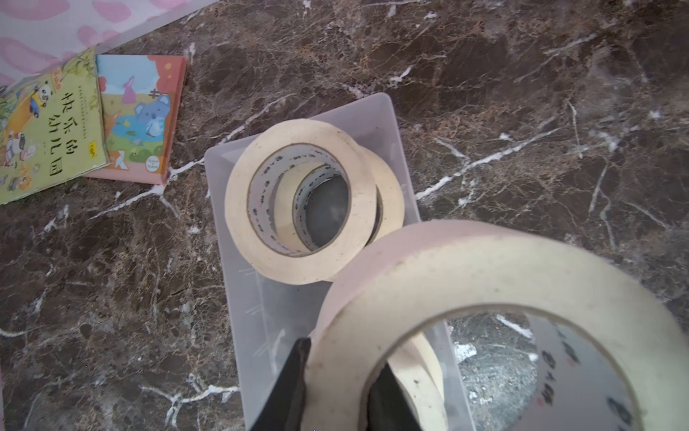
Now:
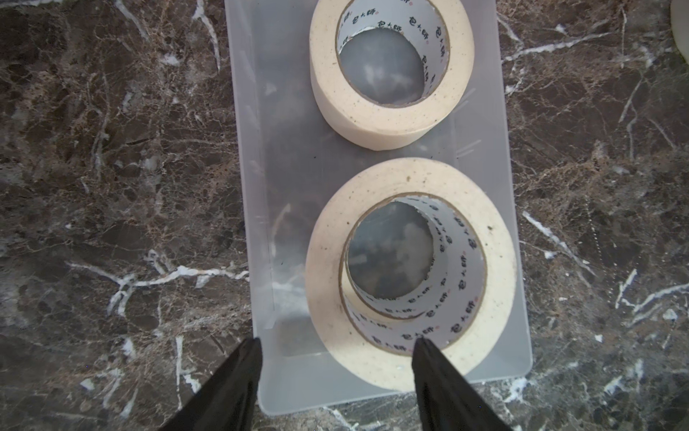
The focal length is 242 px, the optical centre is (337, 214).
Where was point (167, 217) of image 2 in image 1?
[199, 347]
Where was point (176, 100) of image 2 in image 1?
[199, 258]
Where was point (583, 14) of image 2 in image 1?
[527, 118]
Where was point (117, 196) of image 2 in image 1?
[167, 334]
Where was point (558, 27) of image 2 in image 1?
[502, 136]
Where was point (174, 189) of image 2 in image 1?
[202, 325]
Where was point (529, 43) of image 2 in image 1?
[475, 156]
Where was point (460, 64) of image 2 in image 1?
[394, 215]
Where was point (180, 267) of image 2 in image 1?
[210, 386]
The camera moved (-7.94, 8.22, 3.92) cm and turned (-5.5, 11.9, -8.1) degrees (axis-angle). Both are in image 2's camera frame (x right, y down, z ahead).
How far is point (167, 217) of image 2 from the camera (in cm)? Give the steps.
Match in image 1: (199, 347)
Lens distortion: small, but non-square pixels can throw off triangulation
Estimated depth: about 19.4 cm
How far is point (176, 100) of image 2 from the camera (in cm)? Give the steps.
Match in image 1: (199, 258)
Lens distortion: small, but non-square pixels can throw off triangulation
Estimated depth: about 19.6 cm
